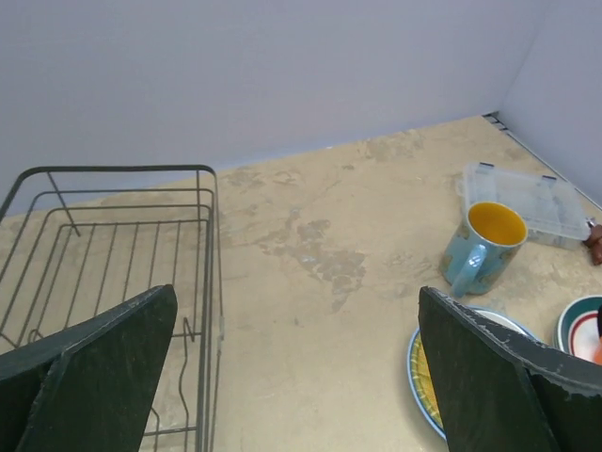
fingertips—the cup located at (464, 266) distance? Answer: about 16.8in
How much does the wrist need to advance for the fingertips to be even with the plate located at (419, 379)? Answer: about 4.3in
Left or right of the gripper: the plate located at (419, 379)? Answer: right
